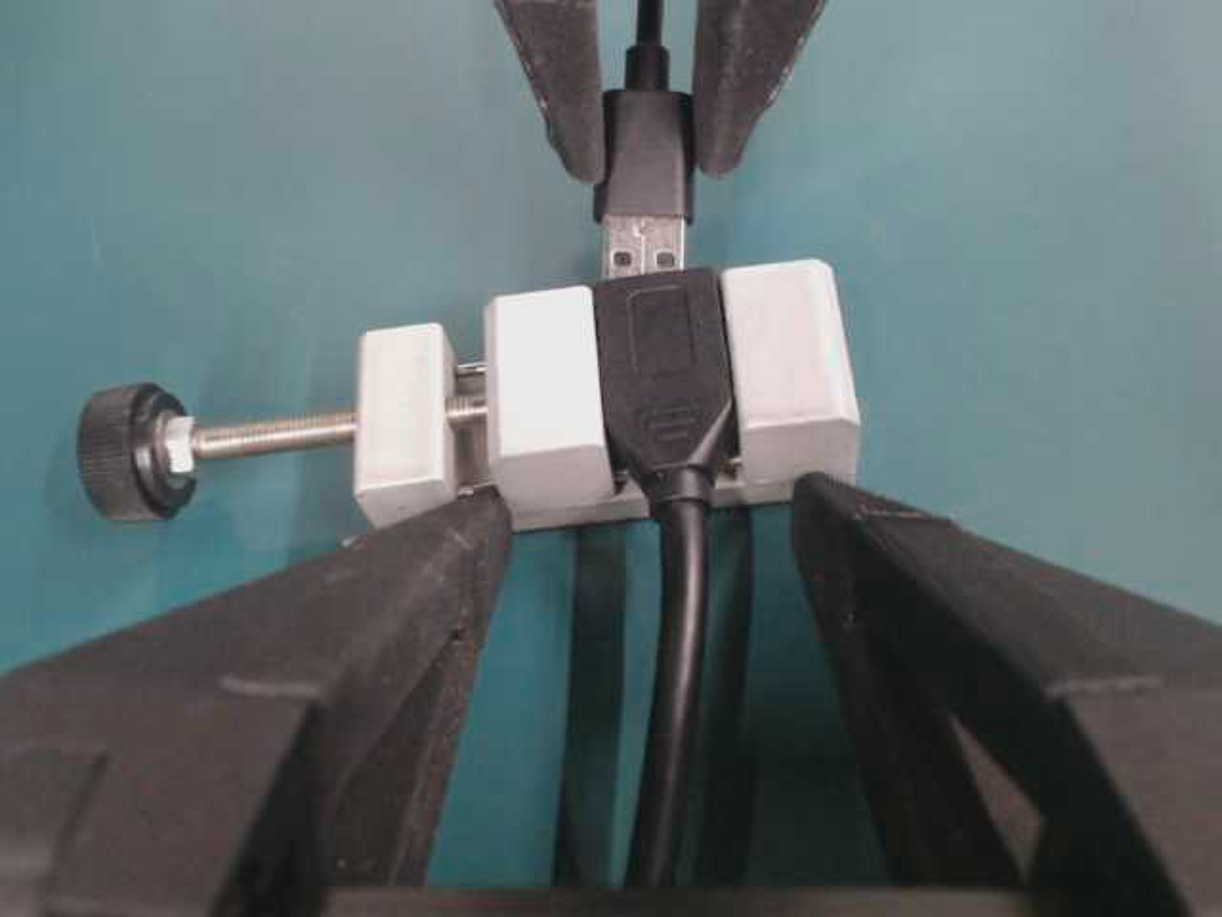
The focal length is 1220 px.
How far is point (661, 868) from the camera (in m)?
0.131
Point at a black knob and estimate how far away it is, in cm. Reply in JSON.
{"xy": [128, 482], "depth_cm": 13.7}
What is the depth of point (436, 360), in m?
0.158
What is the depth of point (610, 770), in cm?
13.6
